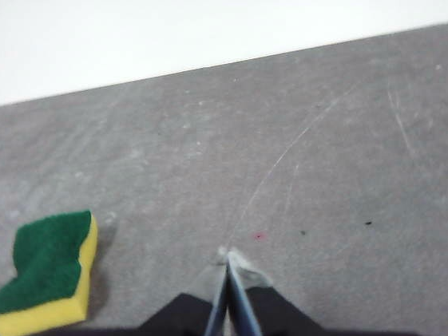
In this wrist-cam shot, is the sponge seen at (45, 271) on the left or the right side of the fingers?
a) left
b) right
a

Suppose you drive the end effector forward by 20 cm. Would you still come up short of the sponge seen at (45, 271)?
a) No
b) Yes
a

